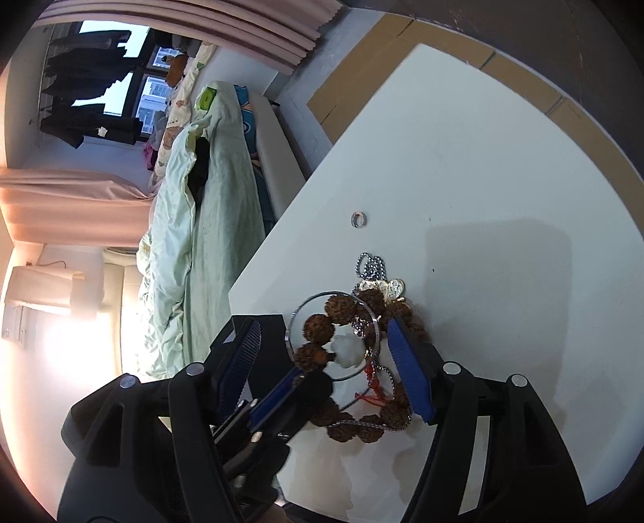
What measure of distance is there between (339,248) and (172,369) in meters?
1.03

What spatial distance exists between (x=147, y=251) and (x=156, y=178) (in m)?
0.72

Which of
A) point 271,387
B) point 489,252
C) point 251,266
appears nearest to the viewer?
point 489,252

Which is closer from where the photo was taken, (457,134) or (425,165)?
(457,134)

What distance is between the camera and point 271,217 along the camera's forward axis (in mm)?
661

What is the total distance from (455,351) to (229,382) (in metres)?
0.12

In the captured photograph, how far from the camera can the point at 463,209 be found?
129 millimetres

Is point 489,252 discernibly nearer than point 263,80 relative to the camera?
Yes

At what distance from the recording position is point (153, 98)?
1.69 metres

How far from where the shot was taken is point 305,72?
46.97 inches

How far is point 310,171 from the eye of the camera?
1.02m

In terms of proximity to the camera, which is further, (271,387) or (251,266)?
(251,266)

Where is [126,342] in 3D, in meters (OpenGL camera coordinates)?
(-1.749, -0.758, -1.604)

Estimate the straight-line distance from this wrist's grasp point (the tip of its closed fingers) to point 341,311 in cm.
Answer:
2.3

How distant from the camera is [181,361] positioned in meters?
0.81

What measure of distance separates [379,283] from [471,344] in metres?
0.08

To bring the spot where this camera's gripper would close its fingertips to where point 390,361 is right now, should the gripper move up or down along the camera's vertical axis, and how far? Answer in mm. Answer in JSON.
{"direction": "down", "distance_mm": 37}

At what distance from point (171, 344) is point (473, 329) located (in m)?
1.06

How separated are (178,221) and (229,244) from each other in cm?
35.5

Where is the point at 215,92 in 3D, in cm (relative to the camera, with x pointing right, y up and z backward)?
(-54.1, 83.7, -96.2)

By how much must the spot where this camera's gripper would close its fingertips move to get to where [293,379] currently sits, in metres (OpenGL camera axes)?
(-0.019, -0.037, -0.006)

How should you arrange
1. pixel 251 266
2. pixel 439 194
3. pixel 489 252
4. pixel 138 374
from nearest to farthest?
1. pixel 489 252
2. pixel 439 194
3. pixel 251 266
4. pixel 138 374

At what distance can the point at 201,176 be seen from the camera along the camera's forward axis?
690mm

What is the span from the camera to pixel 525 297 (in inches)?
3.76

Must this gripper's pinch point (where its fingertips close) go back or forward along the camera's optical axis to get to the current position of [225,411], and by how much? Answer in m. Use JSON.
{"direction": "back", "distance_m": 0.064}

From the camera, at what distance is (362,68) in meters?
0.82

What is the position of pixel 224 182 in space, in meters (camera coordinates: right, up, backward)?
(-0.261, 0.202, -0.602)
